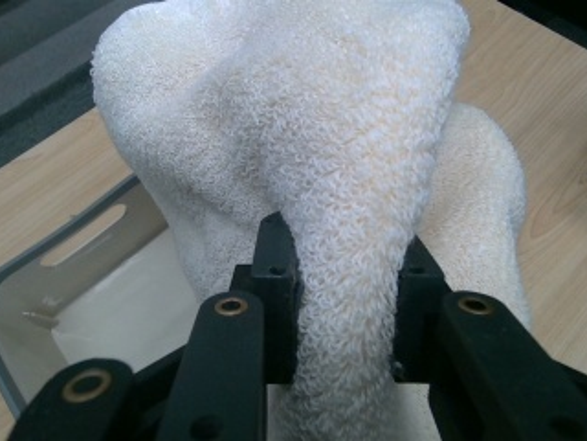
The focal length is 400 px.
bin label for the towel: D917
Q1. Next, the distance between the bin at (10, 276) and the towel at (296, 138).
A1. Roughly 33.0 cm in a straight line.

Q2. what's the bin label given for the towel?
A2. D917

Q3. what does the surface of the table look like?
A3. light wood grain

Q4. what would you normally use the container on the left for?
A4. it's normally used for holding or storing things.

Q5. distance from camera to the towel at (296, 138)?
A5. Somewhere near 8.7 cm.

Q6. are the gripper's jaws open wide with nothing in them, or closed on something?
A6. closed on something

